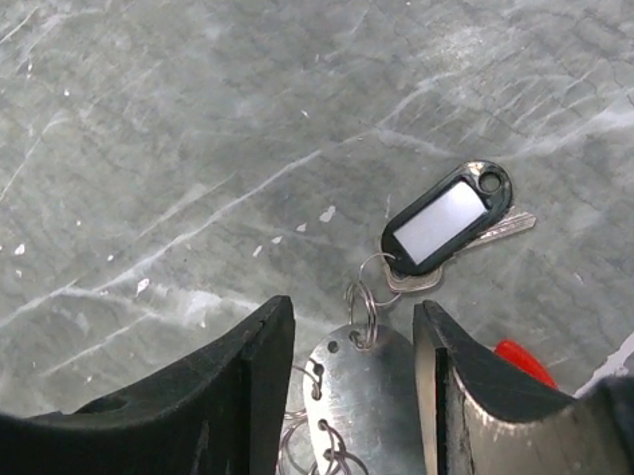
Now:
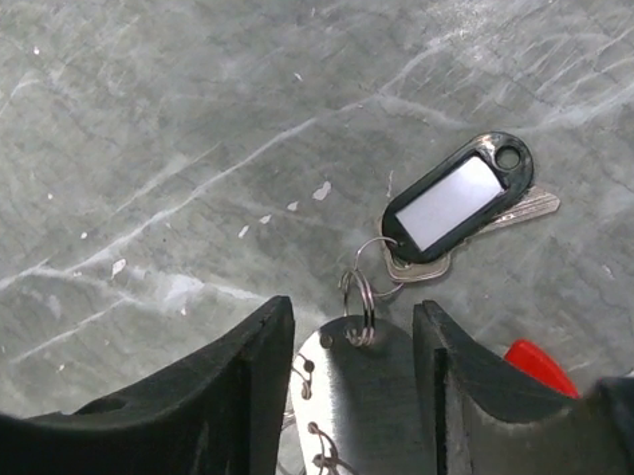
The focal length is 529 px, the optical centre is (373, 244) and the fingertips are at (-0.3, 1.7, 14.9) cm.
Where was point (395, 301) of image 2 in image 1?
[395, 310]
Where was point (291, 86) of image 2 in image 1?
[299, 122]
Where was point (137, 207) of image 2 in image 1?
[159, 231]
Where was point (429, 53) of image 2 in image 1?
[419, 92]
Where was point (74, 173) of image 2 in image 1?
[101, 202]
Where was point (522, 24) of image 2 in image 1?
[499, 67]
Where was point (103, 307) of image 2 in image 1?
[129, 323]
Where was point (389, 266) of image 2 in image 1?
[388, 278]
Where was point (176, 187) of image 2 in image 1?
[195, 212]
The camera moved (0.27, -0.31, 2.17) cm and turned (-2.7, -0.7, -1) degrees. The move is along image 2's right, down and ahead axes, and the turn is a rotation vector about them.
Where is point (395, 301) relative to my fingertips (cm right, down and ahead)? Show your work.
Same point in image 1: (395, 310)
Lens distortion: small
Corrected for the turn = (395, 310) rotated by (2.7, 0.7, 1) degrees = (400, 285)
Disparity in y = 285 - 301 = -16 px
Pixels from centre = 285 - 244 = 41 px
Depth = (focal length * move down - pixels from centre * move ahead) / disparity = (529 * (-0.31) - 41 * 2.17) / (-16) = (-163.99 - 88.97) / (-16) = -252.96 / (-16) = 15.8 cm
Right of the camera = (x - centre x) * depth / focal length = (395 - 373) * 15.8 / 529 = 0.7 cm
Down from the camera = (y - centre y) * depth / focal length = (301 - 244) * 15.8 / 529 = 1.7 cm
Offset = (right, down, depth) - fingertips = (0.7, 1.7, 15.8) - (-0.3, 1.7, 14.9) = (1.0, 0.0, 0.9) cm
Would closing now pinch that exact spot? maybe
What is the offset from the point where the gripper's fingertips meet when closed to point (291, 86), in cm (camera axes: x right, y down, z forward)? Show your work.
Same point in image 1: (299, 122)
Lens distortion: small
Corrected for the turn = (299, 122) rotated by (2.7, 0.7, 1) degrees = (307, 94)
Disparity in x = 307 - 291 = 16 px
Pixels from centre = 307 - 373 = -66 px
Depth = (focal length * move right - pixels from centre * move ahead) / disparity = (529 * 0.27 - (-66) * 2.17) / 16 = (142.83 - (-143.22)) / 16 = 286.05 / 16 = 17.9 cm
Right of the camera = (x - centre x) * depth / focal length = (291 - 373) * 17.9 / 529 = -2.8 cm
Down from the camera = (y - centre y) * depth / focal length = (86 - 244) * 17.9 / 529 = -5.3 cm
Offset = (right, down, depth) - fingertips = (-2.8, -5.3, 17.9) - (-0.3, 1.7, 14.9) = (-2.5, -7.0, 3.0) cm
Would closing now pinch that exact spot? no
